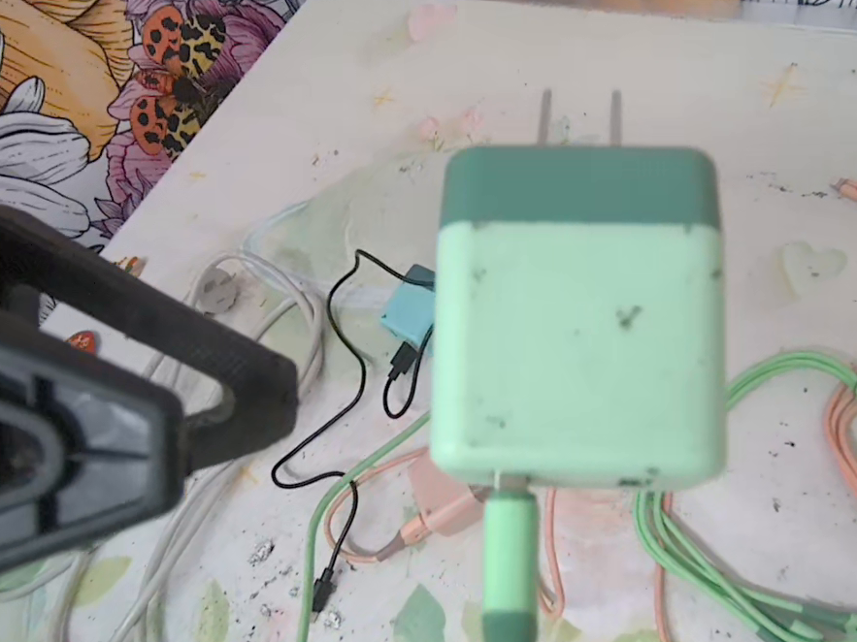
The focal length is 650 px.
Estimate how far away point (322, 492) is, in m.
0.409
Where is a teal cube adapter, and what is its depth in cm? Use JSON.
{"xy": [576, 308], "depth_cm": 8.6}
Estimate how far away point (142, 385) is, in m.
0.084
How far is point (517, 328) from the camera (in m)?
0.086
